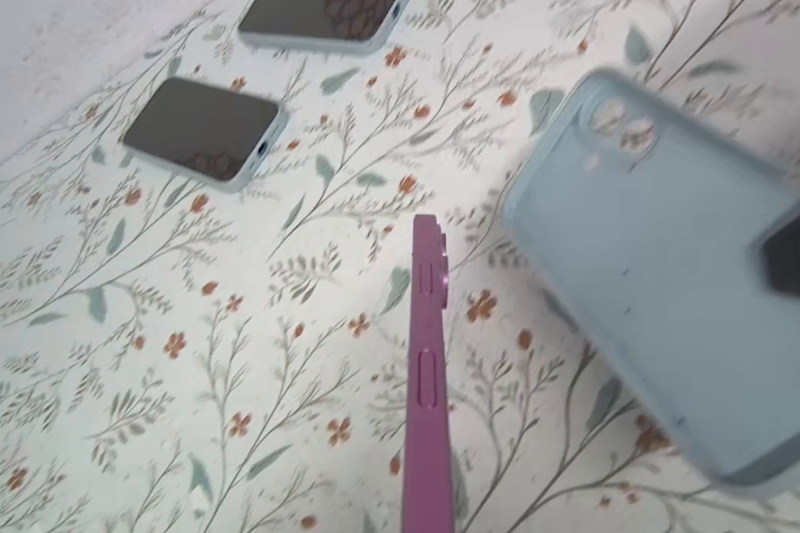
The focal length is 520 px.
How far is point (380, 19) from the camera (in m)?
0.383
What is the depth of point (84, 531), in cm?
29.7
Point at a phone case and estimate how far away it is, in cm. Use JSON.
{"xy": [642, 208], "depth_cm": 18.4}
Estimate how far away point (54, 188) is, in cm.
46.4
